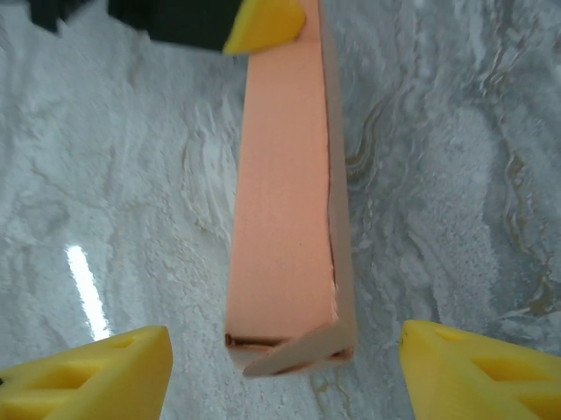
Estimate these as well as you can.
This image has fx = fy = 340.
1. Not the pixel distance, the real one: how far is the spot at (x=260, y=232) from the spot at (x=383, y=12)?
296 millimeters
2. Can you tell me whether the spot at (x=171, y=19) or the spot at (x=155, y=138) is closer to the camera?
the spot at (x=171, y=19)
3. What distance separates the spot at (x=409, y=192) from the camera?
254 millimeters
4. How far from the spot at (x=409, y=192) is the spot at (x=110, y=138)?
235 millimeters
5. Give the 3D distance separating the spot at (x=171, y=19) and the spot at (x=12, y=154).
202 millimeters
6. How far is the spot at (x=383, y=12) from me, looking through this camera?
322 millimeters
